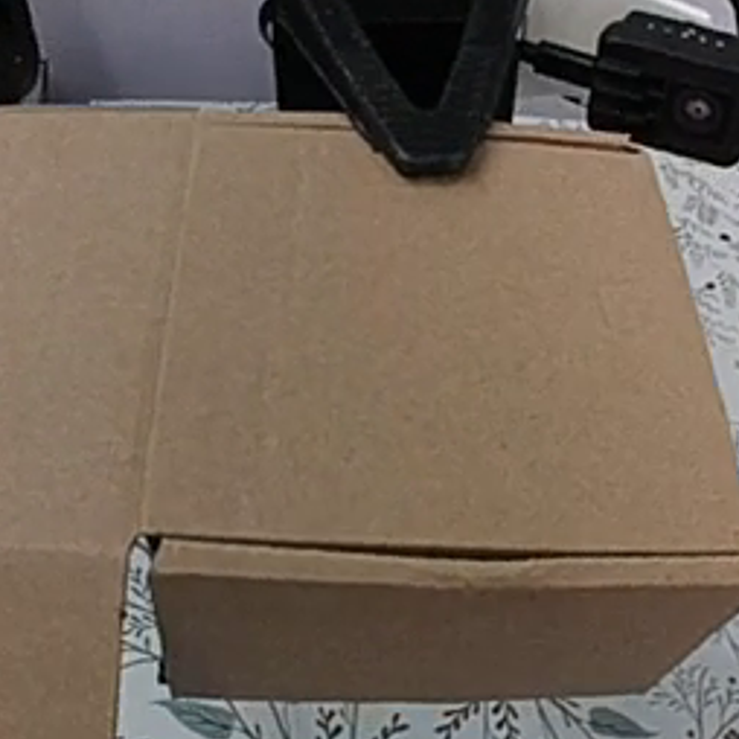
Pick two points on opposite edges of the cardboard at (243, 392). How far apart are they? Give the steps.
True size ≈ 11.8 cm
Endpoints: (185, 114), (307, 698)
Apparent size = √((307 - 185)² + (698 - 114)²) = 597 px
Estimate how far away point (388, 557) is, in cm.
14.8
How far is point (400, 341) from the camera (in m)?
0.172
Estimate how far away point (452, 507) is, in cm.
15.4
